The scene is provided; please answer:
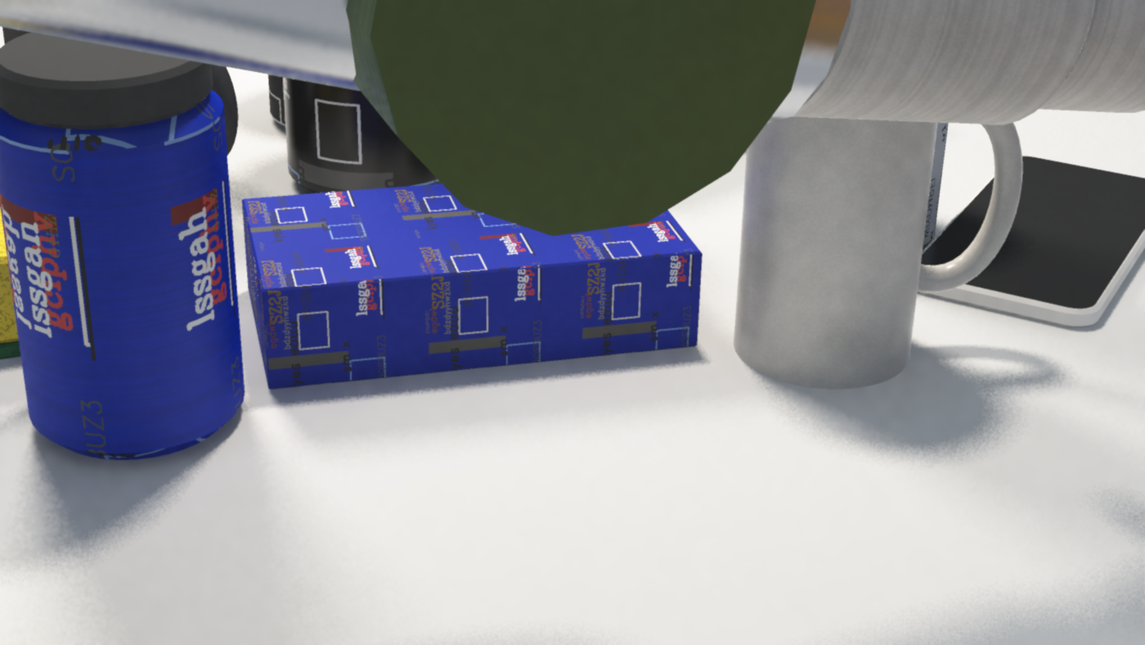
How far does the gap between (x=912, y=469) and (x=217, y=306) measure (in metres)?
0.234

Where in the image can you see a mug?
(849, 245)

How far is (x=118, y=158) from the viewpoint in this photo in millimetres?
513

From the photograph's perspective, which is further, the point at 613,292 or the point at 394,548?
the point at 613,292

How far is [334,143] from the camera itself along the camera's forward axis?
0.746 m

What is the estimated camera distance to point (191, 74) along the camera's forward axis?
1.718 feet

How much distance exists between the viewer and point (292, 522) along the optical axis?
0.533 metres

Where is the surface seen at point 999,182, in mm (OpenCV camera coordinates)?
(155, -51, 624)

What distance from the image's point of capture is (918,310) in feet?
2.223

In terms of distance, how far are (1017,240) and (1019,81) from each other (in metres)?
0.285

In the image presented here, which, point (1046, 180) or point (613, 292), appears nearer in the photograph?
point (613, 292)

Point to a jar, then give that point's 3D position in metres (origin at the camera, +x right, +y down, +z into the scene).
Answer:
[118,245], at (-0.138, -0.023, 0.525)

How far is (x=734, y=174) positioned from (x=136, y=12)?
47.5 centimetres

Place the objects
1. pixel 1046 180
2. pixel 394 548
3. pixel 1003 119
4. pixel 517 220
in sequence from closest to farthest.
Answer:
pixel 517 220, pixel 1003 119, pixel 394 548, pixel 1046 180

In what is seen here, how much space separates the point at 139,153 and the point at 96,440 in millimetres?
100

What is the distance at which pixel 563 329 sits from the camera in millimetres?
628

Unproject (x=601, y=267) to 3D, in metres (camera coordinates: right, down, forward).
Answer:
(0.010, -0.020, 0.620)

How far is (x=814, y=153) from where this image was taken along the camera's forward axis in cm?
58.1

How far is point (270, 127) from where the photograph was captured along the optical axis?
0.851 meters
